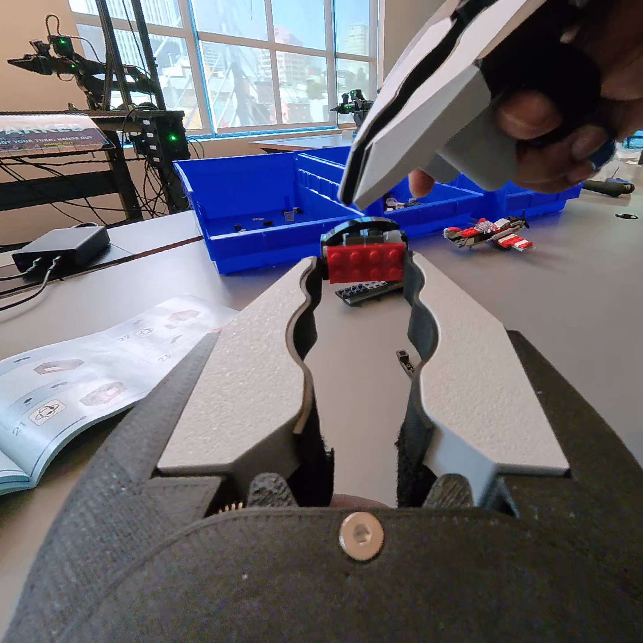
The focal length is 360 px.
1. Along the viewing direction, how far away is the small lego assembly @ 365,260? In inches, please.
~5.8 inches
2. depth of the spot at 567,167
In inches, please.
~6.6 inches
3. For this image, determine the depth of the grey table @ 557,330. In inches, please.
~12.1 inches
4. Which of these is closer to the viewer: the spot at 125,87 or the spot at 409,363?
the spot at 409,363
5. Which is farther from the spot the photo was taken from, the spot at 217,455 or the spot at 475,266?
the spot at 475,266
